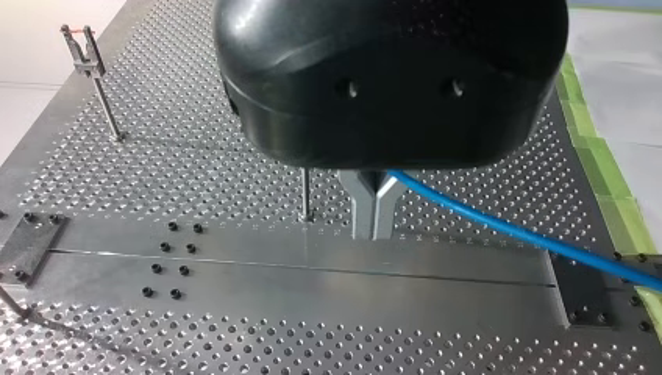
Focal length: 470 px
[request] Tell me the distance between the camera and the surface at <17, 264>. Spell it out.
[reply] Five hundred twenty-five millimetres.
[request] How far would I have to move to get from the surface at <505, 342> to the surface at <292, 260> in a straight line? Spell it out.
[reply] Two hundred forty-three millimetres.
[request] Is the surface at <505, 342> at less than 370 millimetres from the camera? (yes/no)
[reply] No.
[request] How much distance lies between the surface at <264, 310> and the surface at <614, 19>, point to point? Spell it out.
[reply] Nine hundred twenty-four millimetres.
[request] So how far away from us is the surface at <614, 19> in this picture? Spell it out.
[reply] Nine hundred sixty-one millimetres.
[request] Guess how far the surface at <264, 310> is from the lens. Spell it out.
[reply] Four hundred ninety-nine millimetres.
